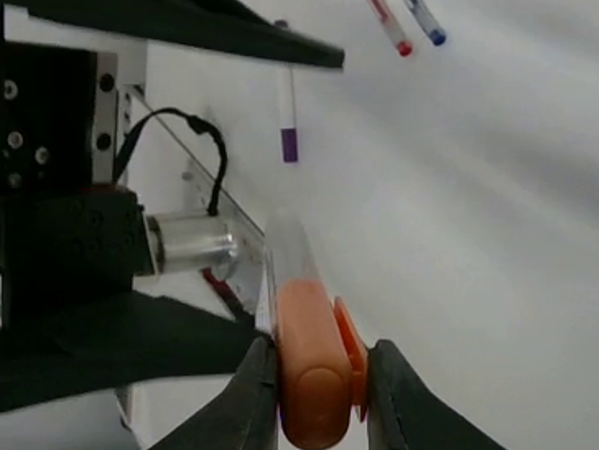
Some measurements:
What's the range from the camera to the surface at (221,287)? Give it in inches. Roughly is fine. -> 29 inches
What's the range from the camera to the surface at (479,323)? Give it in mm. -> 414 millimeters
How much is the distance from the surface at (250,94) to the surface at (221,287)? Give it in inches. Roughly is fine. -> 9 inches
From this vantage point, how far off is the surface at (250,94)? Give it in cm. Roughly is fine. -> 64 centimeters
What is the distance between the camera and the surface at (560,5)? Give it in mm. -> 338 millimeters
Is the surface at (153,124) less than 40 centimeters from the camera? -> No
